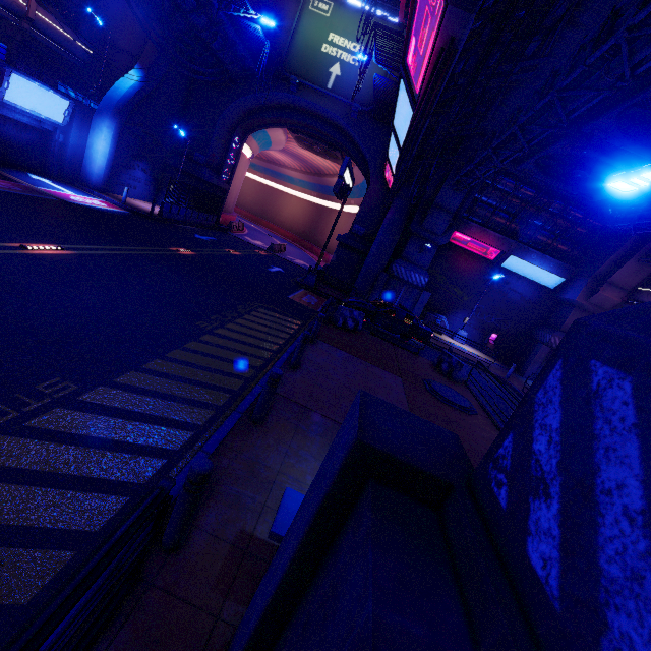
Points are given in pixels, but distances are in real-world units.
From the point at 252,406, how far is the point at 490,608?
568 cm

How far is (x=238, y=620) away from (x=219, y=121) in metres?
30.9

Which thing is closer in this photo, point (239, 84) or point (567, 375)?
point (567, 375)

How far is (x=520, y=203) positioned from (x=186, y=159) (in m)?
26.1

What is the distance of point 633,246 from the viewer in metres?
20.9

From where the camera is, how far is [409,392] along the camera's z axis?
428 inches

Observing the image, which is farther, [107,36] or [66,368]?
[107,36]

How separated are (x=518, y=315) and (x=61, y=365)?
29675mm

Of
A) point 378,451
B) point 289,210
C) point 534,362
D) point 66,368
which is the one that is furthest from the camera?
point 289,210

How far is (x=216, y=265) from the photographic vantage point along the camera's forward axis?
16875mm

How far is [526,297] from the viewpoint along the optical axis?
87.2ft

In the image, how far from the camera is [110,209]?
18984 mm

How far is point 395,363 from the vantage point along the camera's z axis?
43.7ft

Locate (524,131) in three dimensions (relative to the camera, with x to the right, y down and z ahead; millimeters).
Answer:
(7212, -7027, 11805)

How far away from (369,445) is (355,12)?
101 ft

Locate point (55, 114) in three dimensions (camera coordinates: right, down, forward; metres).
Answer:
(-15.63, -12.22, 18.84)

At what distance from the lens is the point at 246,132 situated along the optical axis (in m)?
30.2

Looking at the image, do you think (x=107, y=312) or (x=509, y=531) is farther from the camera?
(x=107, y=312)

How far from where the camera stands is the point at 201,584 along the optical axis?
322 centimetres

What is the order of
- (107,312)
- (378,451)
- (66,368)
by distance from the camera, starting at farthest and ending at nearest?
(107,312), (66,368), (378,451)

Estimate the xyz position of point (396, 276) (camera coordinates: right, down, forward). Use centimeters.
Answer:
(531, -371, 2447)

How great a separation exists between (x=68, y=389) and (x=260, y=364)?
13.8 ft

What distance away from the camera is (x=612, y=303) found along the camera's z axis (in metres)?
22.5
